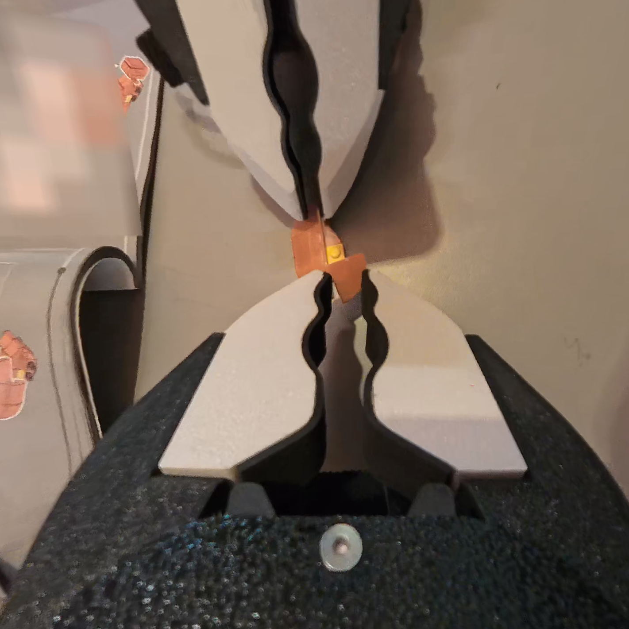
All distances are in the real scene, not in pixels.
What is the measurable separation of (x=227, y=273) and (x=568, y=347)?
155 mm

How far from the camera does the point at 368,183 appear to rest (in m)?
0.168

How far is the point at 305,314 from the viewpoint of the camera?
0.335ft

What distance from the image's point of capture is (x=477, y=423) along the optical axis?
0.069 m

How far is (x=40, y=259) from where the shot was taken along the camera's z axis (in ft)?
0.535

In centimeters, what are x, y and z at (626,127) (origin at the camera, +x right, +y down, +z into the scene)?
(13.8, -8.3, 14.1)

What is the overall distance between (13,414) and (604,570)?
8.05 inches

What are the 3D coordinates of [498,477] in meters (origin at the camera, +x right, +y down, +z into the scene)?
(0.033, 0.028, 0.060)

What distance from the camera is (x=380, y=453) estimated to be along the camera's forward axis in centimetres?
7.1

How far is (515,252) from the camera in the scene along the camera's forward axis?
0.147m

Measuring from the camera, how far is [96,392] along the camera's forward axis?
0.186 m

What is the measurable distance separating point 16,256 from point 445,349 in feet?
0.601

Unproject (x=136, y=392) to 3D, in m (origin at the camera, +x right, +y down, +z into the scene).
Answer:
(-0.083, 0.037, 0.181)

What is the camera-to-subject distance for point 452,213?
156 millimetres

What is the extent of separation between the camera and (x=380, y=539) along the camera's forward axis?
0.165ft
